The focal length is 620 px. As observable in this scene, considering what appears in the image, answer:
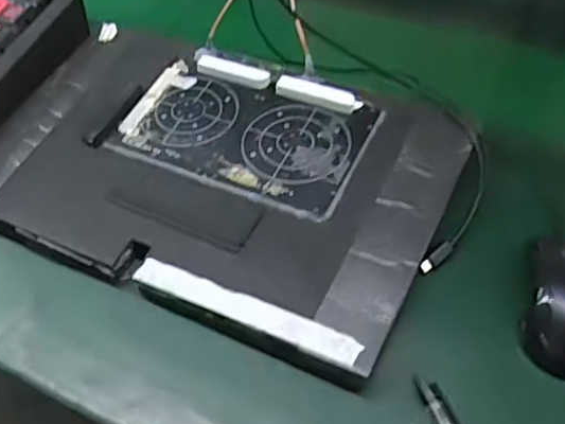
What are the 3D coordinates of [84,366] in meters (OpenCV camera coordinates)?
(-0.148, 0.116, 0.449)

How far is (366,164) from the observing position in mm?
517

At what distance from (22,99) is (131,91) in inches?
4.10

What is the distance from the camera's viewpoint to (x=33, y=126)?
0.553 metres

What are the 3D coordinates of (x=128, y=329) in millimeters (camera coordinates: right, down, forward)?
(-118, 90, 464)

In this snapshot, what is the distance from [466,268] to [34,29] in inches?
17.43

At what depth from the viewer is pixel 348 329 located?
0.436 metres

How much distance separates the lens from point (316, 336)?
43.2 cm

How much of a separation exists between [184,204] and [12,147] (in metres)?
0.180

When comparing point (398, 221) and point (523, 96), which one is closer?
point (398, 221)

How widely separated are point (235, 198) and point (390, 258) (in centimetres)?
12.5

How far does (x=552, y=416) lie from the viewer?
1.442ft

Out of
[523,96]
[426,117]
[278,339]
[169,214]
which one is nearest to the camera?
[278,339]

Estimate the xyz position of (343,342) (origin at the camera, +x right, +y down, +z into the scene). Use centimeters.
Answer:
(4.1, 8.9, 42.9)

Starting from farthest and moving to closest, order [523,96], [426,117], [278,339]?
[523,96], [426,117], [278,339]

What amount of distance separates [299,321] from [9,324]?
224mm

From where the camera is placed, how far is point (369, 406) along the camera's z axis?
42.8 cm

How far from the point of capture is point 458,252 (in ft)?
1.615

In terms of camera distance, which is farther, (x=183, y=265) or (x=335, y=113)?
(x=335, y=113)

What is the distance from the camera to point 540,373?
450 mm

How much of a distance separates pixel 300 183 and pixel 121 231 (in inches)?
5.83

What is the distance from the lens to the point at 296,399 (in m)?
0.437

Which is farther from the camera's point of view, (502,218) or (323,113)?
(323,113)
